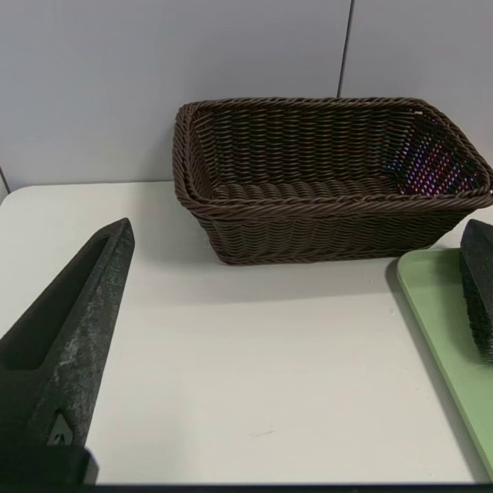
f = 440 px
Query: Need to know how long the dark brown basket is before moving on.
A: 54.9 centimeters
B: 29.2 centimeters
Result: B
